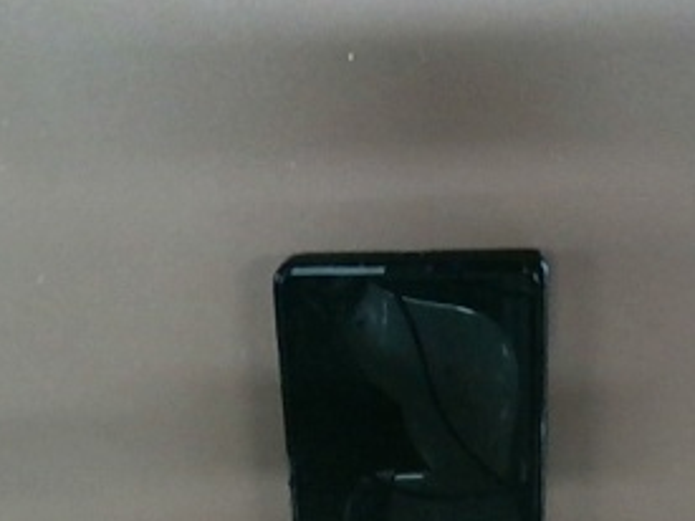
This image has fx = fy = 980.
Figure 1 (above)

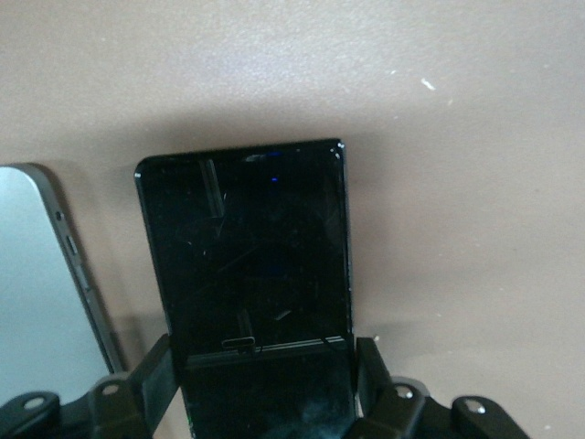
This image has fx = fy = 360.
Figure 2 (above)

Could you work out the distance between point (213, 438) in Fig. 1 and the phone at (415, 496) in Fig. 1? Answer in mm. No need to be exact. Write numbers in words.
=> sixty millimetres
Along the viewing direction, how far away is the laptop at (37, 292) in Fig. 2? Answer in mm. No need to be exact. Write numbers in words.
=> one hundred thirty-nine millimetres
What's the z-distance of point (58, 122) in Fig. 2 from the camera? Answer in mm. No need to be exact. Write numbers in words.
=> one hundred twenty-seven millimetres
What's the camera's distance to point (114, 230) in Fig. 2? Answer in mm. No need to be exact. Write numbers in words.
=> one hundred forty millimetres
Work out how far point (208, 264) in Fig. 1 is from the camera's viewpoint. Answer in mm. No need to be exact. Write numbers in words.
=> two hundred sixty-five millimetres
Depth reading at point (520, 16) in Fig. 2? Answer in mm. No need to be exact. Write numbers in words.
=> one hundred seventeen millimetres
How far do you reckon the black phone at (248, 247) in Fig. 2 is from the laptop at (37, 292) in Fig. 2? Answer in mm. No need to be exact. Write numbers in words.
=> ninety millimetres
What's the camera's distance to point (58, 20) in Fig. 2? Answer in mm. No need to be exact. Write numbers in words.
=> one hundred seventeen millimetres
